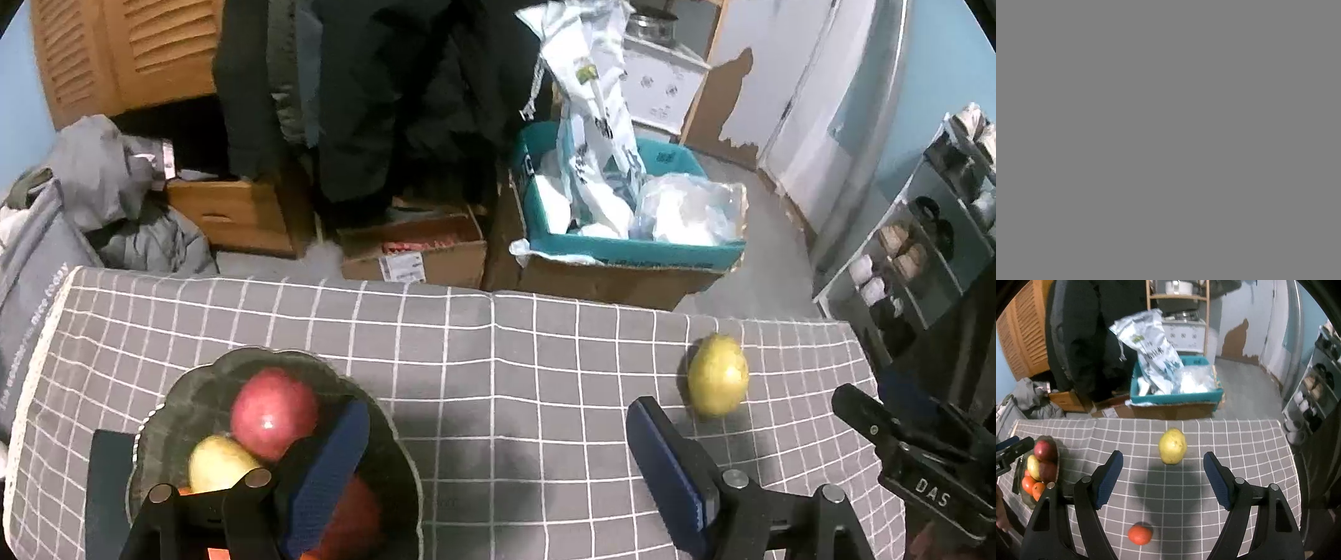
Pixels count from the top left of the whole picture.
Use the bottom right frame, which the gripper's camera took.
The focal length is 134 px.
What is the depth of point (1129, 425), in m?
0.341
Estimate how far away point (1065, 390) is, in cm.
56.8
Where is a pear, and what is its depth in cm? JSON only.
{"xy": [1173, 446], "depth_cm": 25.9}
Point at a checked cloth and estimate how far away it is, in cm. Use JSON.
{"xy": [1244, 444], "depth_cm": 30.4}
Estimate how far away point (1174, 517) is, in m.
0.219
